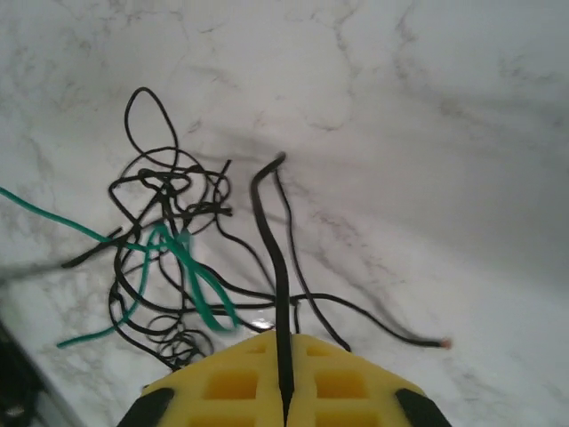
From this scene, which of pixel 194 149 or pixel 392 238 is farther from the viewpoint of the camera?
pixel 194 149

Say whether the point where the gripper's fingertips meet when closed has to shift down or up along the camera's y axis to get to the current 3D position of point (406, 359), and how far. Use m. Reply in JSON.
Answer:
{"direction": "down", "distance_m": 0.034}

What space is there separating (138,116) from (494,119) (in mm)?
259

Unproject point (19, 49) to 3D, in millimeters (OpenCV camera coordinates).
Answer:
(-324, -204, 425)

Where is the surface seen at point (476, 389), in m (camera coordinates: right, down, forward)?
(0.085, 0.076, 0.153)

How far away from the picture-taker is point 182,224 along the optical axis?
255 mm

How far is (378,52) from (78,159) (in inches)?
11.54

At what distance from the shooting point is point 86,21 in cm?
34.6

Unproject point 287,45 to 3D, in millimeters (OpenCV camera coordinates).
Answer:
(2, -106, 217)

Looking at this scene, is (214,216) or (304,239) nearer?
(304,239)

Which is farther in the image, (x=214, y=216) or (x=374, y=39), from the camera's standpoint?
(x=214, y=216)

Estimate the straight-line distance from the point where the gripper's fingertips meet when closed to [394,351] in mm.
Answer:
101

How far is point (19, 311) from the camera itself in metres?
0.382

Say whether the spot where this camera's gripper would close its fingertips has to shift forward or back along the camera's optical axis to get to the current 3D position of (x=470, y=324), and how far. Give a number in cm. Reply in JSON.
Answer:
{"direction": "forward", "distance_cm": 6.3}

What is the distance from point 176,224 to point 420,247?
0.171 m

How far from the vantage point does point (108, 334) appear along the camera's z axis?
295 mm

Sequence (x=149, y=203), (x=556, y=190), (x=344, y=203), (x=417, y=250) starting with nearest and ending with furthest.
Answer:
(x=556, y=190)
(x=417, y=250)
(x=344, y=203)
(x=149, y=203)

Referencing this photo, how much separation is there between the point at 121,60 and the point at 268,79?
169 mm

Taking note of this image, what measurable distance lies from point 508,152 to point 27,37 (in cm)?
51.7

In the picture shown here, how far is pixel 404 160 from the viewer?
0.577 ft

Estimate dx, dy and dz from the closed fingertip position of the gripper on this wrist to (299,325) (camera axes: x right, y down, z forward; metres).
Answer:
(0.008, 0.027, 0.108)

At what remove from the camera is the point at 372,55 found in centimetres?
18.8

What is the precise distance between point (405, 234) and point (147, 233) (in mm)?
198

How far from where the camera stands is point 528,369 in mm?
144

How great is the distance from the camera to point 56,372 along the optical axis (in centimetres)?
33.4

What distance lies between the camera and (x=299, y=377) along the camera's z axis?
0.067 metres

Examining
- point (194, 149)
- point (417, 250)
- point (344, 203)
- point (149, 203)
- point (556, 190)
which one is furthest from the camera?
point (149, 203)
